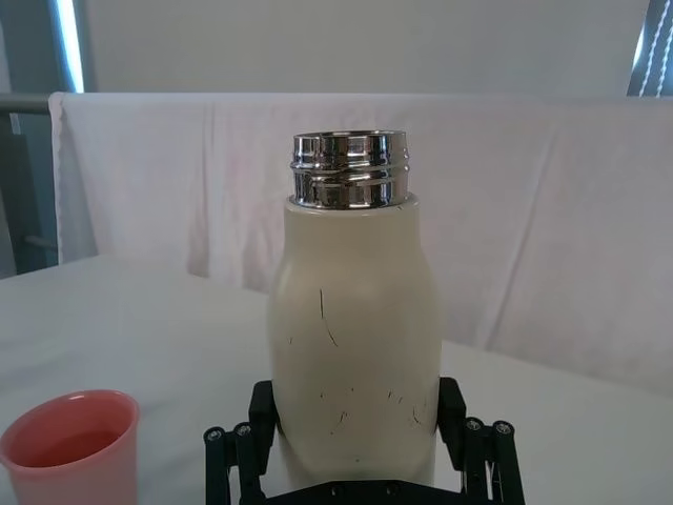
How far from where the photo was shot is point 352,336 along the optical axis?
0.136m

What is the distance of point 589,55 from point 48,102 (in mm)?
1045

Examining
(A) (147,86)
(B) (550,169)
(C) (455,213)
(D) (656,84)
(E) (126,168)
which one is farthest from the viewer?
(A) (147,86)

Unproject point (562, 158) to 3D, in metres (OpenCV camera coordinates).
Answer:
(0.260, -0.118, 0.482)

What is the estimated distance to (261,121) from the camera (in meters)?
0.668

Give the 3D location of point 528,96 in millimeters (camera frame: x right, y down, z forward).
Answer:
(226, -195, 493)

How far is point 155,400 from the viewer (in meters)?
0.392

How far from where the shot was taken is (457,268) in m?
0.563

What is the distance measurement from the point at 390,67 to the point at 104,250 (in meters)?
0.736

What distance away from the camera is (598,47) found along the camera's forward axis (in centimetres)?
63.7

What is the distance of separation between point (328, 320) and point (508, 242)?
0.450m

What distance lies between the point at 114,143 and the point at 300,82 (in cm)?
41.3

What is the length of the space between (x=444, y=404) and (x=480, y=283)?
422mm

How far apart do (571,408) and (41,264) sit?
1288mm

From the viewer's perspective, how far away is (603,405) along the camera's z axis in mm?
419

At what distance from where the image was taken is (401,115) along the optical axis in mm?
562

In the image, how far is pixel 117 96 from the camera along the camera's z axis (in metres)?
0.812

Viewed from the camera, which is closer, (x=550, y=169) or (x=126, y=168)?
(x=550, y=169)

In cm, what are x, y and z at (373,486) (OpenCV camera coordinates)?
(1.1, 7.1, 12.9)

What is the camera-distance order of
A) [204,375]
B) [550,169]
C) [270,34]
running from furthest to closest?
[270,34], [550,169], [204,375]

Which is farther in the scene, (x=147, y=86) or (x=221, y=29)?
(x=147, y=86)

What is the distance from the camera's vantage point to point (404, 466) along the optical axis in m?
0.152
